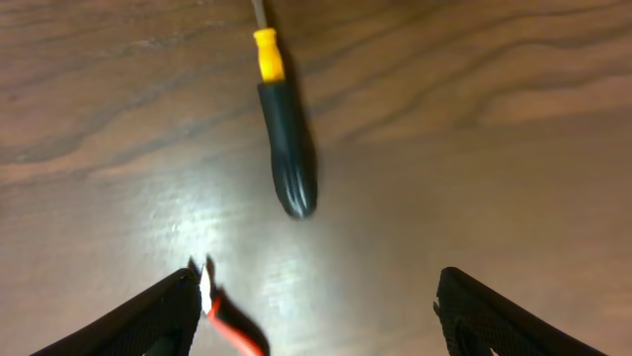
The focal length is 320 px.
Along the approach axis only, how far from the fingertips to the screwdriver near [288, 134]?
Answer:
83 millimetres
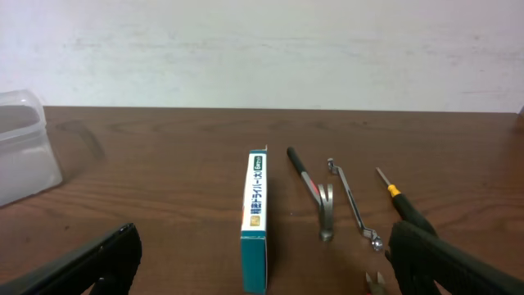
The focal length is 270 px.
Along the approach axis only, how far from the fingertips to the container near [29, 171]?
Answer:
225 millimetres
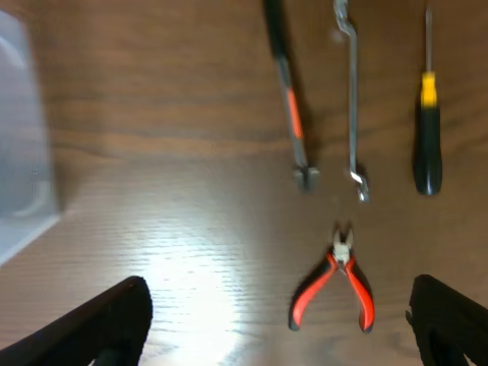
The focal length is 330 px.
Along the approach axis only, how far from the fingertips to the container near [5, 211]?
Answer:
167 millimetres
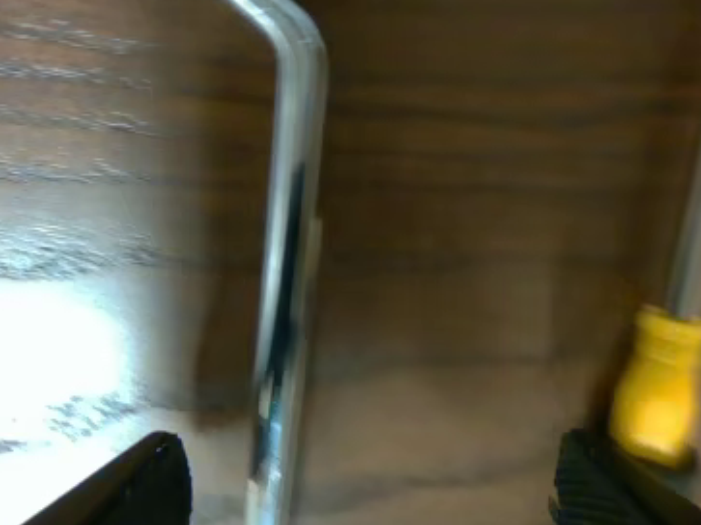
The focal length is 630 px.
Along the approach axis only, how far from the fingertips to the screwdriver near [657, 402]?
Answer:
11 millimetres
